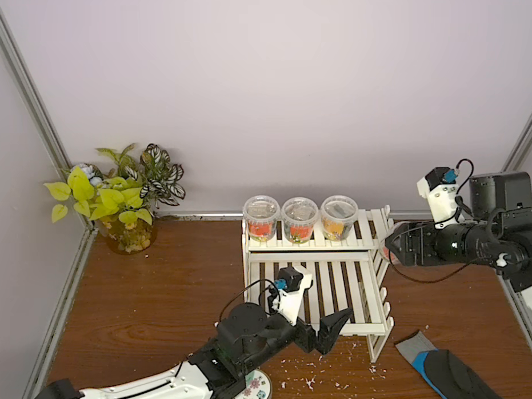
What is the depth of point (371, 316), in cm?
86.7
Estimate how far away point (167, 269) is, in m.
1.13
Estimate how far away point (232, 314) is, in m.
0.60
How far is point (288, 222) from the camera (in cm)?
75.3
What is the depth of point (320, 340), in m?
0.67
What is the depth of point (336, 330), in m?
0.69
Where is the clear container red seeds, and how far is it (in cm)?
(261, 212), 77.1 cm
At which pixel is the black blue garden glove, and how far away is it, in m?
(473, 398), 0.866 m
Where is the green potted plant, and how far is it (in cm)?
(121, 194), 97.5 cm
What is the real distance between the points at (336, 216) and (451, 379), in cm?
45.7
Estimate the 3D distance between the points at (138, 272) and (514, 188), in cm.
90.6
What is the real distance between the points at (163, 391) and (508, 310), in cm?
91.8
